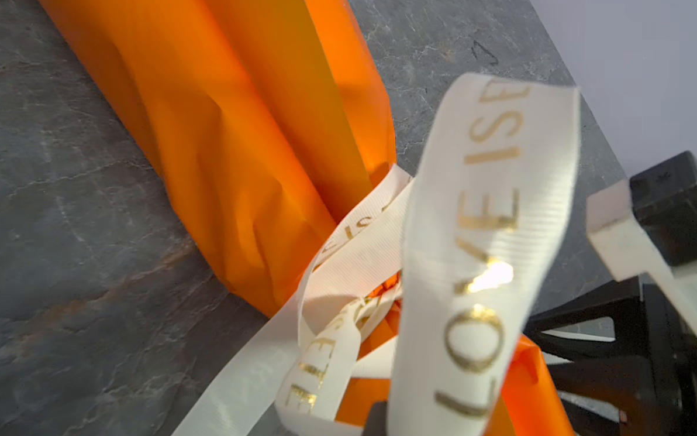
In three-dimensional space, how far apart are the spot at pixel (234, 424) and the spot at pixel (179, 18), in cm? A rough figure will do. Just the number.
16
Which lies at a shorter distance from the camera: the spot at pixel (310, 247) or the spot at pixel (423, 412)?
spot at pixel (423, 412)
In this picture, how far from the camera is the spot at pixel (635, 363), in cm? A rough figure will do. Just the number.
17
Depth comparison between the spot at pixel (141, 271) and the spot at pixel (497, 381): which is farther?
spot at pixel (141, 271)
distance camera the spot at pixel (179, 18)
In cm, please. A rough figure will do. Just the number.
15
Is the spot at pixel (234, 424) less than 30 centimeters out from the lens? Answer yes or no.
Yes
Any idea how far the spot at pixel (423, 412) is from the spot at pixel (310, 247), in cm? A rough figure will do. Just the number.
10
Measure the straight-line distance from the spot at pixel (635, 363) to the spot at pixel (141, 271). In cm, please. A rough figure will do. Just the number.
23
